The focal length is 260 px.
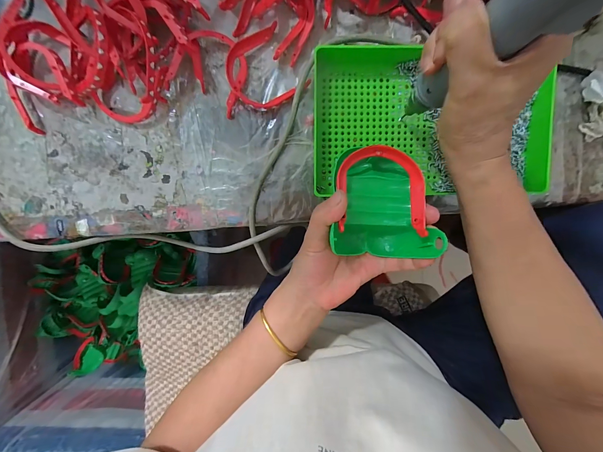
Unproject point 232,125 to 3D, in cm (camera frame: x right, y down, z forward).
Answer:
(-7.7, -11.3, 29.8)

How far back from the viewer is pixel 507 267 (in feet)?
0.708

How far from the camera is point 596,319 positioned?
213 mm

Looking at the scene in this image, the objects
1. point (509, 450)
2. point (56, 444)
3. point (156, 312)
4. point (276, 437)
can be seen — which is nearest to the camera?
point (276, 437)

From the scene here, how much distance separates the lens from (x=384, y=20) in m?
0.297

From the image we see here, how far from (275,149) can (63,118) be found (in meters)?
0.236

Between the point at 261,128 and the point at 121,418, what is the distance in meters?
0.858

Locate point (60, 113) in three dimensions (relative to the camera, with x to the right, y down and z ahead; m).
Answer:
(-0.264, -0.123, 0.290)

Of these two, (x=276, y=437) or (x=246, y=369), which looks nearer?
(x=276, y=437)

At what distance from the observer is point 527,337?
225 mm

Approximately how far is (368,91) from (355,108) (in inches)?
0.92

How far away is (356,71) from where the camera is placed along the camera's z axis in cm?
28.9

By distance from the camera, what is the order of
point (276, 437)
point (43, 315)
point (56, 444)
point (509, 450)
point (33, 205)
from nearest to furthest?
1. point (276, 437)
2. point (509, 450)
3. point (33, 205)
4. point (56, 444)
5. point (43, 315)

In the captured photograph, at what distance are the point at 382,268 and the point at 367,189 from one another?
0.249 ft

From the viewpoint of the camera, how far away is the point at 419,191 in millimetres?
227

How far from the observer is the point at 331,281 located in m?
0.254

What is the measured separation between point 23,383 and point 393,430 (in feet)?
3.405

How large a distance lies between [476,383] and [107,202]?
50.6 centimetres

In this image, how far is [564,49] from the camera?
15.9 cm

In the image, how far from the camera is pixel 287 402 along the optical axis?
0.680 ft

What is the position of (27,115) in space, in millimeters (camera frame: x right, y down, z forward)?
(-293, -118, 283)

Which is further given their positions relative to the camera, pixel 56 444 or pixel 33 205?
pixel 56 444

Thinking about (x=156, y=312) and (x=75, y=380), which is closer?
(x=156, y=312)
